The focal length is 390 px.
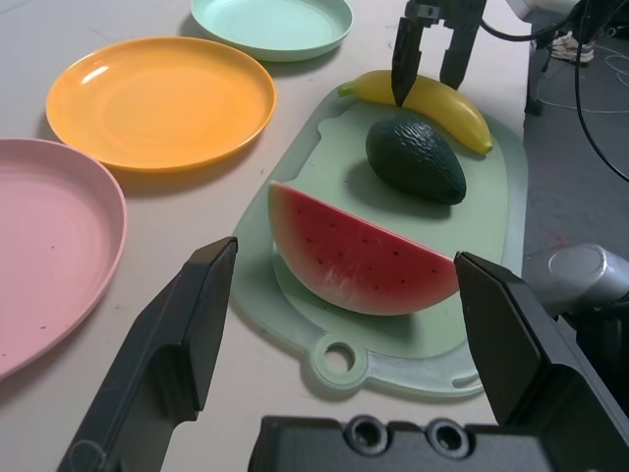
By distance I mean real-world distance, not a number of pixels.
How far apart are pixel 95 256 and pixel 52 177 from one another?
0.086m

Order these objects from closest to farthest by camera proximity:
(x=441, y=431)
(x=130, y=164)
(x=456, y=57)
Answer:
(x=441, y=431), (x=130, y=164), (x=456, y=57)

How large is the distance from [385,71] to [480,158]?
0.129m

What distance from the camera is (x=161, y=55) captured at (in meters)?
0.402

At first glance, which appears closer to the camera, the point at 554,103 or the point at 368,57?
the point at 368,57

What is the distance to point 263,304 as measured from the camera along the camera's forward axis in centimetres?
24.6

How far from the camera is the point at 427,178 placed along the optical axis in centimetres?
28.9

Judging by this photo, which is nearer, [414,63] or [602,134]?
[414,63]

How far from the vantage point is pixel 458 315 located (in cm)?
25.2

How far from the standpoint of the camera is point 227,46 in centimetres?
40.2

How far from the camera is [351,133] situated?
37.0cm

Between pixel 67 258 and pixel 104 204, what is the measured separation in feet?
0.146

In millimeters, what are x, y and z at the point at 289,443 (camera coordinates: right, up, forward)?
(-4, -31, 57)

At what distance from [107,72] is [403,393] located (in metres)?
0.389

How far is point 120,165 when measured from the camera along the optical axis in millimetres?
291

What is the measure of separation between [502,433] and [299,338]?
7.03 inches

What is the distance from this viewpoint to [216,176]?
0.320m

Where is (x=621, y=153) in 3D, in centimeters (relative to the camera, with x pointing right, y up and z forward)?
(154.8, 42.1, 193.9)

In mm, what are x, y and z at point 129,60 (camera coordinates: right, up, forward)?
(-187, 180, 392)

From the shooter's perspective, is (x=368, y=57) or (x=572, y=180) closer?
(x=368, y=57)

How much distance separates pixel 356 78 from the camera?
1.433 feet

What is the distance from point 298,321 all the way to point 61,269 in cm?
15.5

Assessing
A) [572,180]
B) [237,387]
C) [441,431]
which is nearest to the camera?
[441,431]
